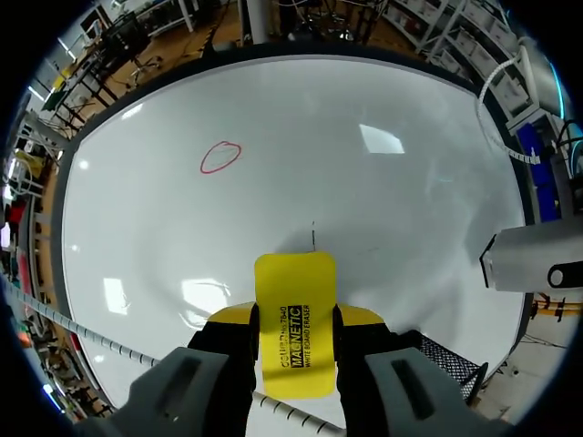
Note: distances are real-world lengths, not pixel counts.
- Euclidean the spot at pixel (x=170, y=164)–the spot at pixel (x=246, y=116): 93 mm
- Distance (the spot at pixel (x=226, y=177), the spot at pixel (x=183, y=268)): 91 mm
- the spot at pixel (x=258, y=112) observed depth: 171 mm
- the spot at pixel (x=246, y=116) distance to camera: 170 mm
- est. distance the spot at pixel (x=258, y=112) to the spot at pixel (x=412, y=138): 170 mm
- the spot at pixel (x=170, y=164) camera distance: 162 mm
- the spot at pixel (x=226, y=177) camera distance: 160 mm
